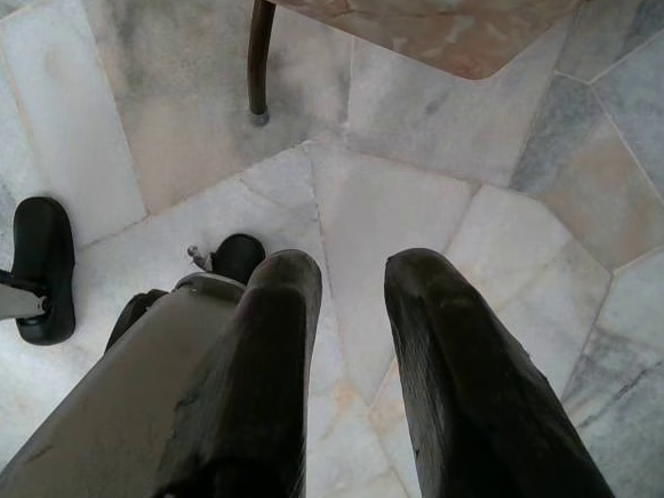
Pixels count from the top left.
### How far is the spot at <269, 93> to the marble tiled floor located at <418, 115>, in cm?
21.2 cm

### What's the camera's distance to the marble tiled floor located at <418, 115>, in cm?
64.8 cm

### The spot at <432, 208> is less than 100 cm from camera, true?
yes

